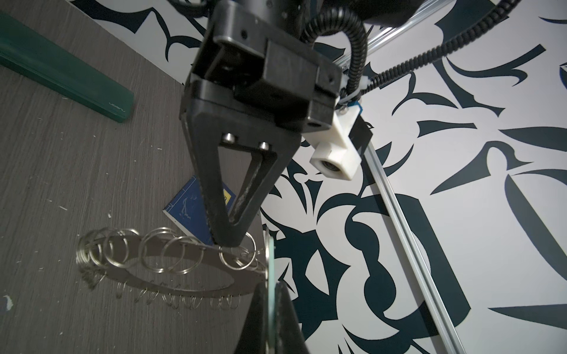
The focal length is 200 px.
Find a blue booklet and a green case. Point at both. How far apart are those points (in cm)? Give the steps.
Blue booklet: at (184, 209), depth ~ 44.8 cm
Green case: at (99, 92), depth ~ 37.0 cm
Difference in the image plane ~ 24.9 cm
Depth difference = 44.8 - 37.0 = 7.8 cm
Total distance = sqrt(difference in the image plane**2 + depth difference**2) = sqrt(24.9**2 + 7.8**2) = 26.1 cm
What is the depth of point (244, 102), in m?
0.106
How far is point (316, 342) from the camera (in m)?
0.551
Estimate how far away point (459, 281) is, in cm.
42.6
